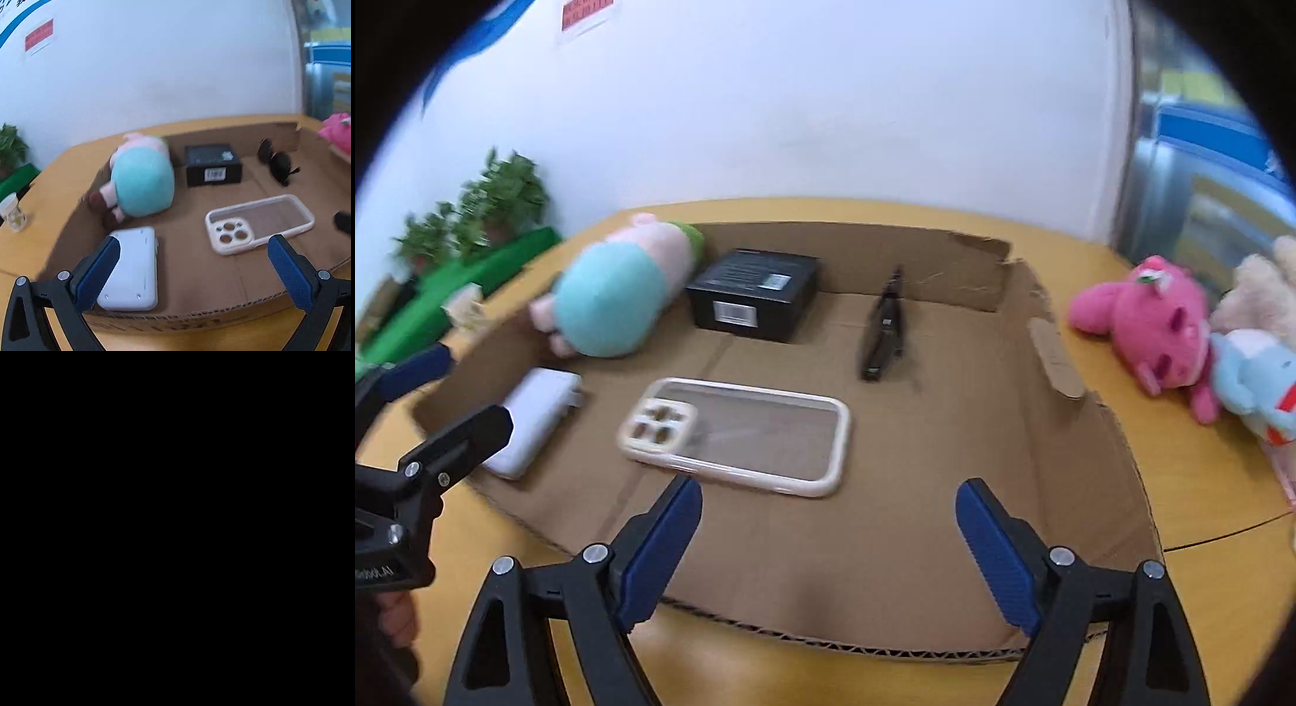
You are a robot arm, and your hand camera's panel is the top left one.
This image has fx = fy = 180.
- How wide do my fingers need to spread to hold the black carton at 213,164 in cm? Answer in a sentence.
- That'd be about 9.6 centimetres.
- Give me the range from the camera to the black carton at 213,164. Measure in cm. Tell me briefly.
- Maybe 30.0 centimetres.
